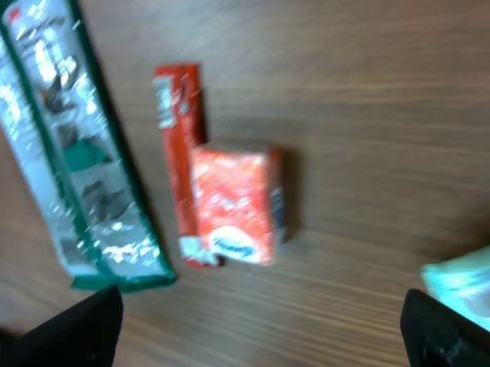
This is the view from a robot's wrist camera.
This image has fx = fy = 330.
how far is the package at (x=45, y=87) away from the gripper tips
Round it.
I'd put it at 10 in.
